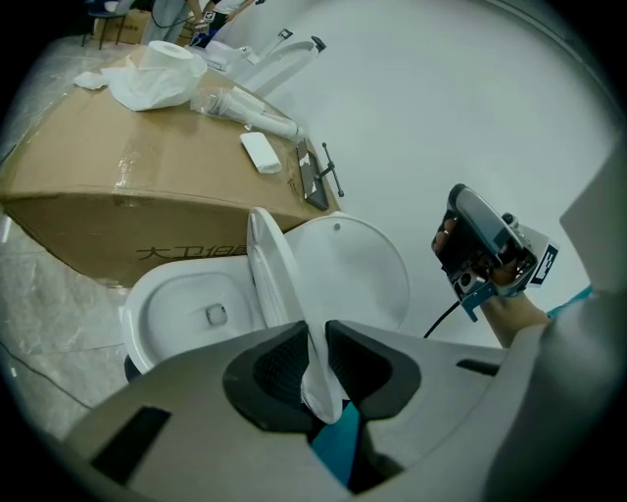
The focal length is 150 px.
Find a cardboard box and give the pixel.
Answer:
(148, 175)

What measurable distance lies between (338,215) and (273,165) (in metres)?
0.192

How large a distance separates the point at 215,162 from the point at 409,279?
1.408 ft

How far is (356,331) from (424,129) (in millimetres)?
674

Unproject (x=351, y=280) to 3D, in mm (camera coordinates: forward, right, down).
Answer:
(320, 83, 68)

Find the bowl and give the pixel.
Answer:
(148, 300)

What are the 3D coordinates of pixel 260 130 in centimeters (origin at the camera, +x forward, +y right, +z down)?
(36.2, -16.3, -36.3)

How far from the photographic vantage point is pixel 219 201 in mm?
201

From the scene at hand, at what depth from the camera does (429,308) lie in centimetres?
40.1

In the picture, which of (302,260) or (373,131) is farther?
(373,131)

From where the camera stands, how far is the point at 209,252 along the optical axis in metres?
0.366

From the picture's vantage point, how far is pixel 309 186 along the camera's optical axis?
407mm

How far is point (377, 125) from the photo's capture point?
0.464m

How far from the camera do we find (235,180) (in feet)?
0.795

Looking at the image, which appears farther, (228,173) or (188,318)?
(188,318)

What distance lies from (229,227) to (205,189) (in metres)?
0.108

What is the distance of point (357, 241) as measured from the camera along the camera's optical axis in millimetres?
314

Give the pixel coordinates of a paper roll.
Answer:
(166, 60)

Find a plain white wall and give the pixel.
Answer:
(470, 99)

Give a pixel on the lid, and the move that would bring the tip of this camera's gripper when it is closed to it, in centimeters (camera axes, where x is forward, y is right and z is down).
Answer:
[359, 271], offset (20.1, 9.0, -0.9)

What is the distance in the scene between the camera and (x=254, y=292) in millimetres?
491

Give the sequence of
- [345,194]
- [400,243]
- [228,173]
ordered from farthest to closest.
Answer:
[345,194]
[400,243]
[228,173]

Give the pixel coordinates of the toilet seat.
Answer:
(273, 284)
